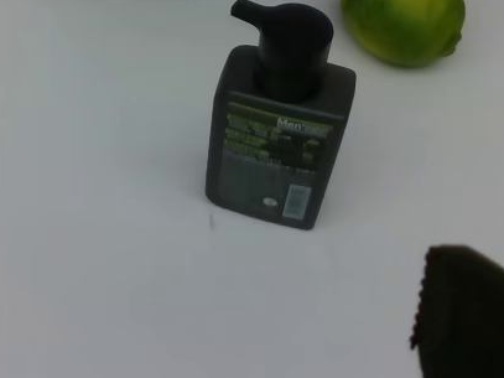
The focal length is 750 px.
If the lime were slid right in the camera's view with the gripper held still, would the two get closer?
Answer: no
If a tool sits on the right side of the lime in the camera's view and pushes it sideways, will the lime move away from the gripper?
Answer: no
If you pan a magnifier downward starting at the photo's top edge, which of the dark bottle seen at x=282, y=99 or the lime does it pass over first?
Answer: the lime
